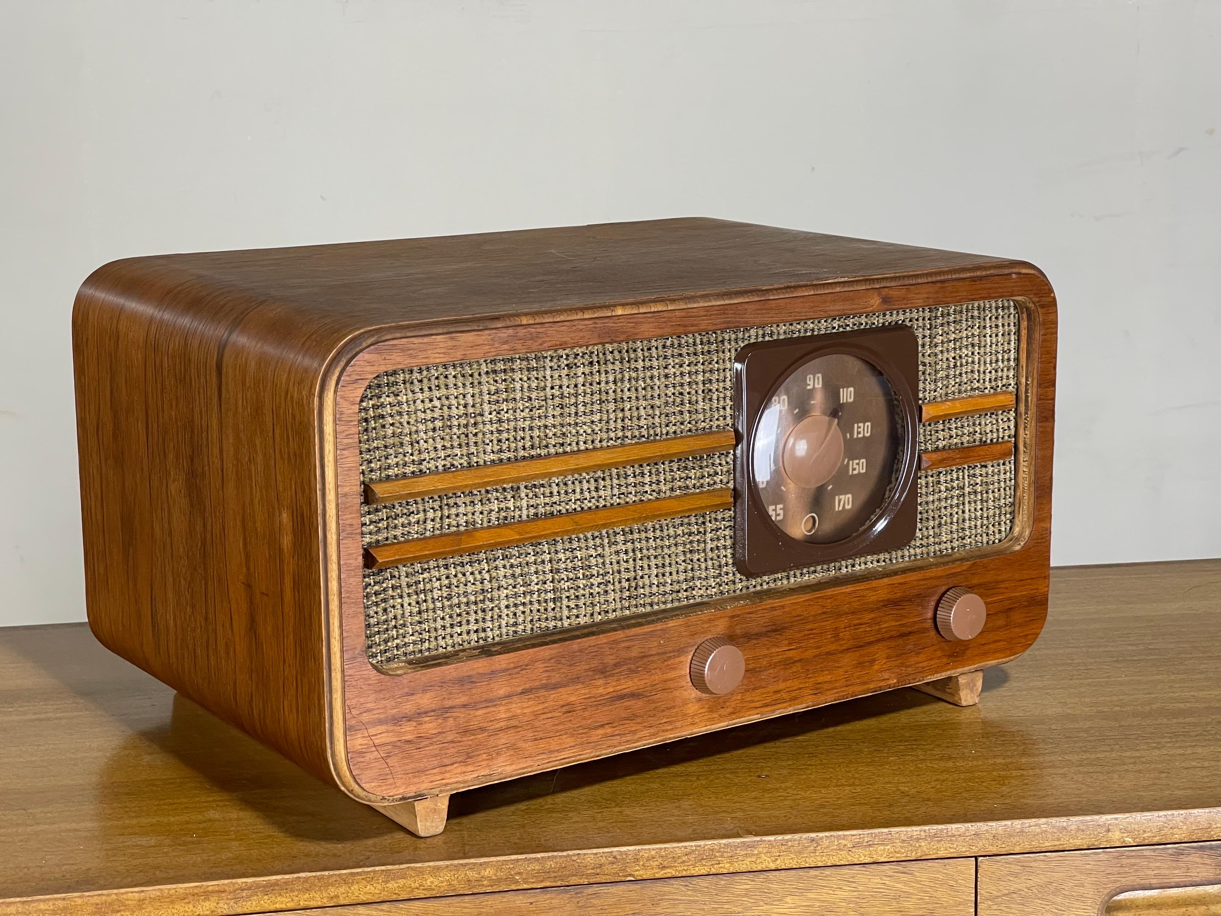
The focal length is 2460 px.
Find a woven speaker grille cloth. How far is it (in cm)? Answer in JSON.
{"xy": [623, 416], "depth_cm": 111.6}
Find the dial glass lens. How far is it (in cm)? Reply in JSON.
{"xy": [827, 448], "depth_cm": 117.1}
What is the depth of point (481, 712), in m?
1.082
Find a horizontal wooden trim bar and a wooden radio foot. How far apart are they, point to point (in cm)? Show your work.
Horizontal wooden trim bar: at (618, 454), depth ≈ 111.4 cm
Wooden radio foot: at (419, 815), depth ≈ 110.0 cm
Offset in the image plane ≈ 18.4 cm
Depth offset = 111.4 − 110.0 = 1.4 cm
Distance = √(offset in the image plane² + depth offset²) = √(18.4² + 1.4²) = 18.5 cm
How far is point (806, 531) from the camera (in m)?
1.174
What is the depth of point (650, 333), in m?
1.098
